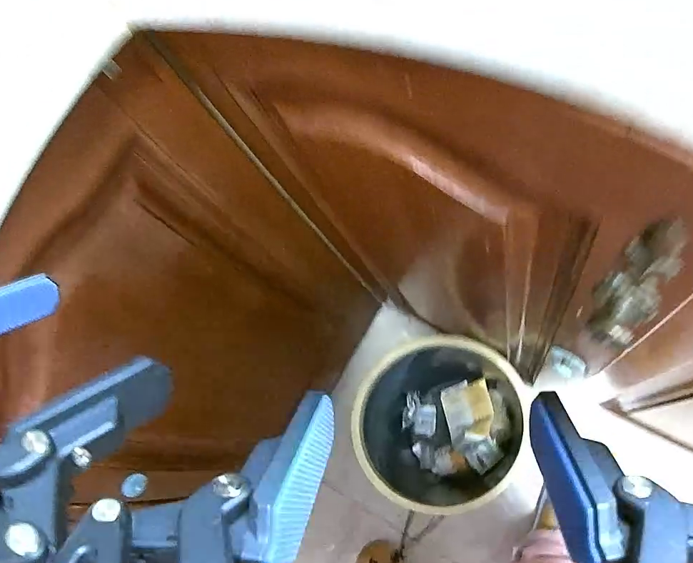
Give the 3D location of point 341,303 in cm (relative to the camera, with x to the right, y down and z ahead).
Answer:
(-0.8, 3.6, 70.6)

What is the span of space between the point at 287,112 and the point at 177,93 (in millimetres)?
109

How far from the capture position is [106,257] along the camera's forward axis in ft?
1.05

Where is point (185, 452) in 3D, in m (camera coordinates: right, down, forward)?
(-0.216, 0.215, 0.507)

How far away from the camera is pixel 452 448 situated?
0.69 m

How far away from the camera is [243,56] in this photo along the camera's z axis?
209 millimetres

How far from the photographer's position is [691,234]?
0.11m

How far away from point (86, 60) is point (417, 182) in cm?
22.4

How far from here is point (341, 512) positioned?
751mm

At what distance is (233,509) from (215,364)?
0.45 m

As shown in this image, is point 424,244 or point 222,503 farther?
point 424,244

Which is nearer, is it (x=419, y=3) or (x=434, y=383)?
(x=419, y=3)

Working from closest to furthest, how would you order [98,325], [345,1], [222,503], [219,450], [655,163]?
1. [222,503]
2. [655,163]
3. [345,1]
4. [98,325]
5. [219,450]

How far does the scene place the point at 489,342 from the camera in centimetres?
54.6

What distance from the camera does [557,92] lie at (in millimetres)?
102

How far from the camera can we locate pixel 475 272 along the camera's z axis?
31.7 cm

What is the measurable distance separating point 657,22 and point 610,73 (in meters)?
0.02

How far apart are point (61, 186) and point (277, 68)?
17.8 cm

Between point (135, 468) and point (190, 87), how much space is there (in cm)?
40.3

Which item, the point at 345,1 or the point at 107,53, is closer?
the point at 345,1

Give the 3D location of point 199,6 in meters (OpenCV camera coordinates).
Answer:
(-0.074, -0.124, 0.166)

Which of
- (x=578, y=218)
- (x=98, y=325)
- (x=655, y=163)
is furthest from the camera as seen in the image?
(x=98, y=325)

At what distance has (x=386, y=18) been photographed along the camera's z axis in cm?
11.6
